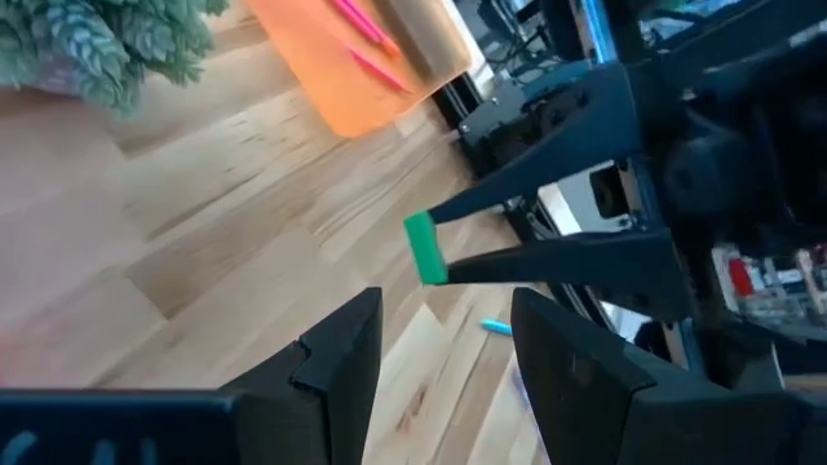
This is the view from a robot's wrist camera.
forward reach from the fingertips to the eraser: 2.2 centimeters.
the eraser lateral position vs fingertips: Left: 0.8 centimeters.
